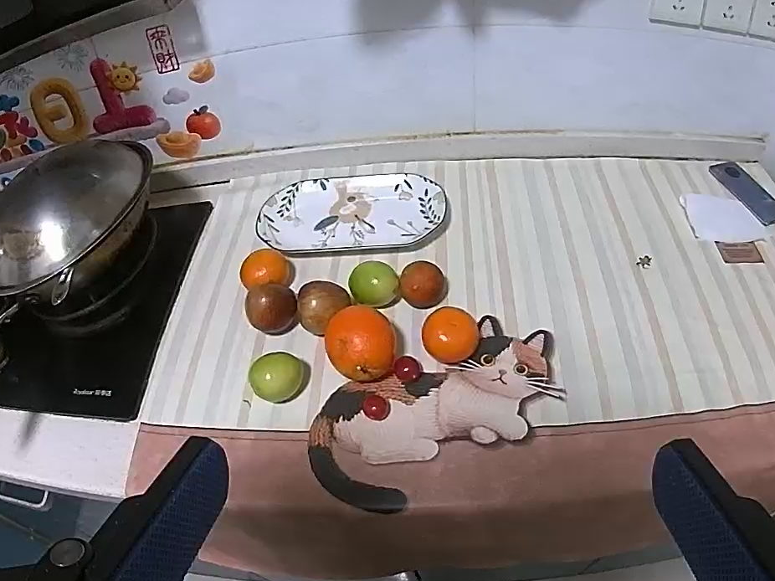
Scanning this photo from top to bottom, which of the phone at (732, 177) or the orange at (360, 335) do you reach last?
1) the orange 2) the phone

1

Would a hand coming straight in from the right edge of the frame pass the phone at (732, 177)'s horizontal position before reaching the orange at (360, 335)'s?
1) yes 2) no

1

